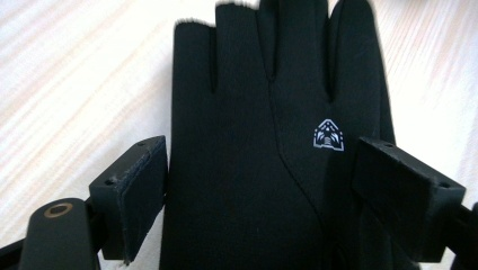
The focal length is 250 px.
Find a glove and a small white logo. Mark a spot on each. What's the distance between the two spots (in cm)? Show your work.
Glove: at (281, 96), depth ≈ 10.0 cm
Small white logo: at (327, 134), depth ≈ 9.7 cm
Offset in the image plane ≈ 2.4 cm
Depth offset = 10.0 - 9.7 = 0.3 cm
Distance = √(offset in the image plane² + depth offset²) = √(2.4² + 0.3²) = 2.4 cm
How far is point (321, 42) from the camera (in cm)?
11.7
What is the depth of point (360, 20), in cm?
11.7
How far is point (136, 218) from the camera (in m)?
0.072
